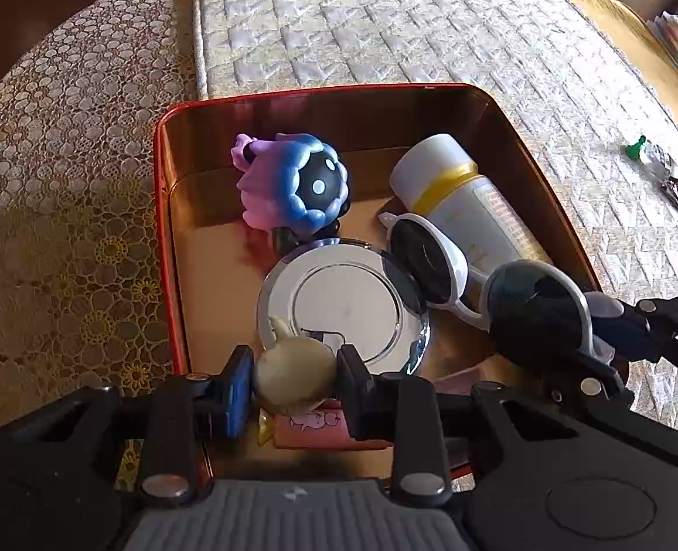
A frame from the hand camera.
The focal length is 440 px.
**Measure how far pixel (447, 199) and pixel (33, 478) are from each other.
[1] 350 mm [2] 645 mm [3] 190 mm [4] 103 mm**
[3] 190 mm

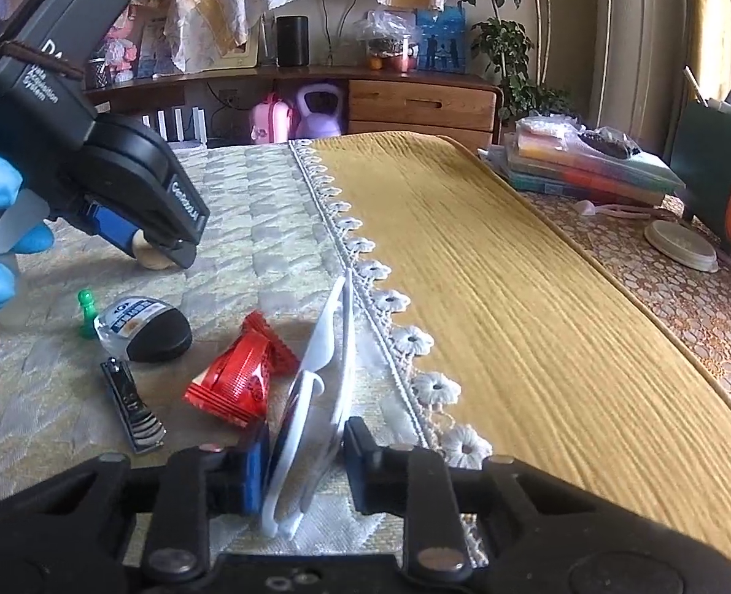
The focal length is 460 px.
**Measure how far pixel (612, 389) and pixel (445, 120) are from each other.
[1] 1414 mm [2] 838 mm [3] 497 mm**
[1] 1414 mm

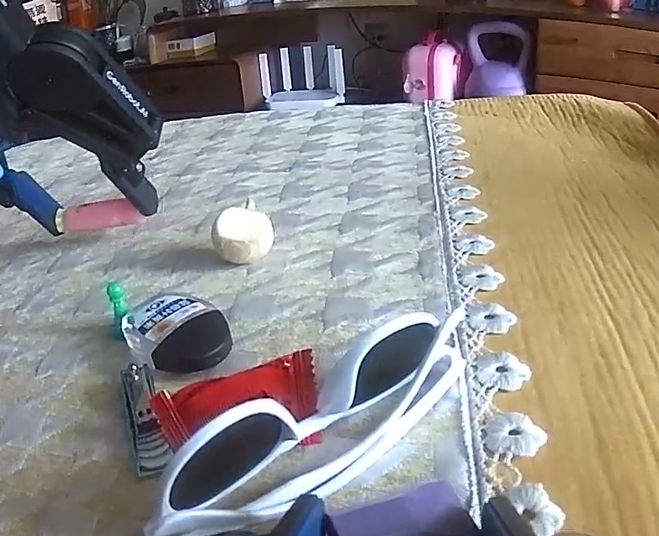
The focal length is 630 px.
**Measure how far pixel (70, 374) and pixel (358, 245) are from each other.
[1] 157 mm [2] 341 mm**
[1] 157 mm

